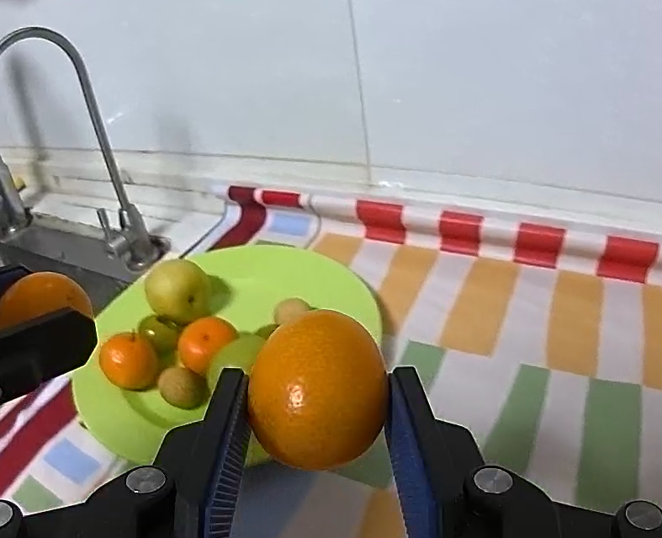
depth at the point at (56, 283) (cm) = 14.6
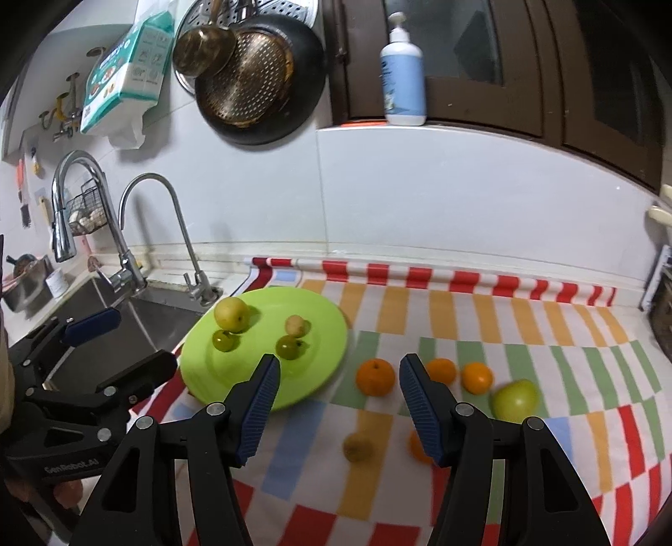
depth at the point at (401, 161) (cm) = 32.4
